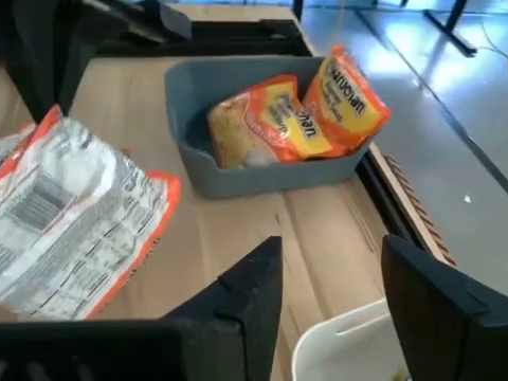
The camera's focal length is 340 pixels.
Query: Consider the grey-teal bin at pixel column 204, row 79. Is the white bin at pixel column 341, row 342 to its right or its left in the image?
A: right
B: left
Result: A
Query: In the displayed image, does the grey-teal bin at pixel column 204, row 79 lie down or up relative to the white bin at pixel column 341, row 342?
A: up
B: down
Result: A
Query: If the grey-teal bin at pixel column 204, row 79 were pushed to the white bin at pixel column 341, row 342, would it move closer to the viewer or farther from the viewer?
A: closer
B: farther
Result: A
